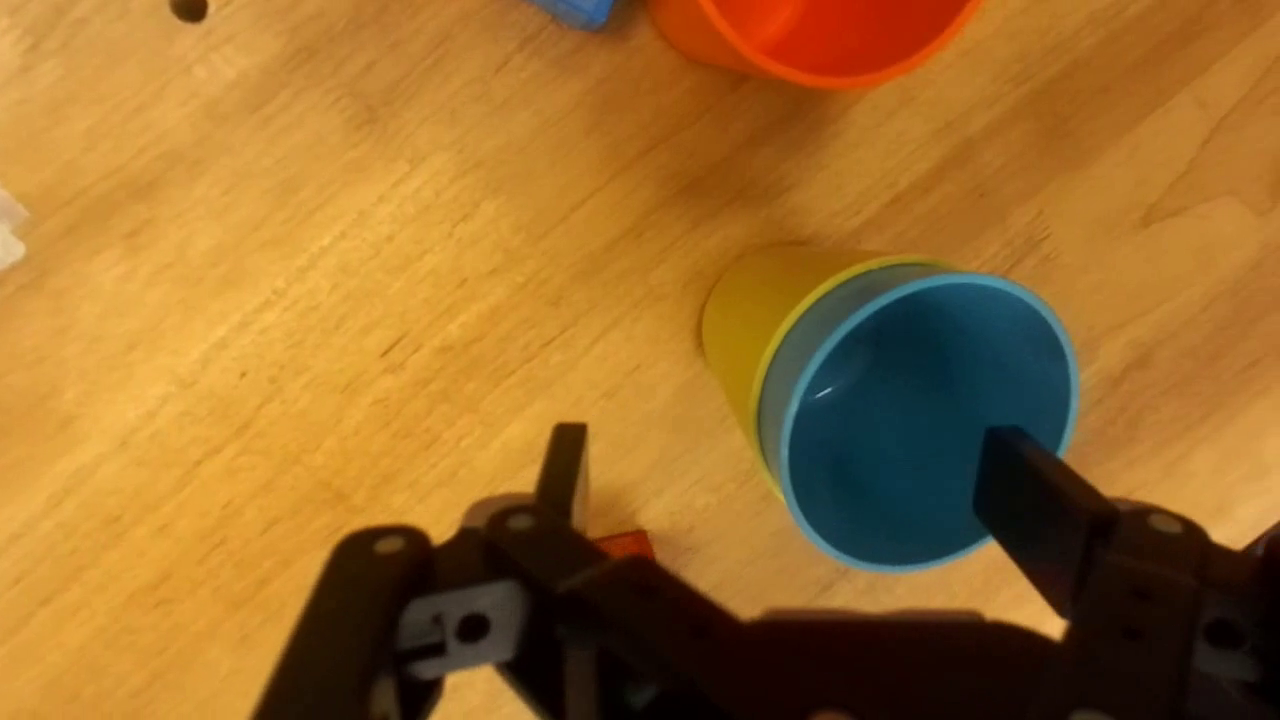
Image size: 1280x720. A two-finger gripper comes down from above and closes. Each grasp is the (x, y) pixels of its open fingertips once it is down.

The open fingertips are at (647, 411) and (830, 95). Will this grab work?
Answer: No

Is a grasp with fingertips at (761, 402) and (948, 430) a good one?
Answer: No

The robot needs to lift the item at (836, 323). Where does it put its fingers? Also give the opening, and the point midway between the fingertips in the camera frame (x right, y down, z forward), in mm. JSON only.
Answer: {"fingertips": [[769, 515], [976, 253]], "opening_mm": 90, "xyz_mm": [62, 7, 200]}

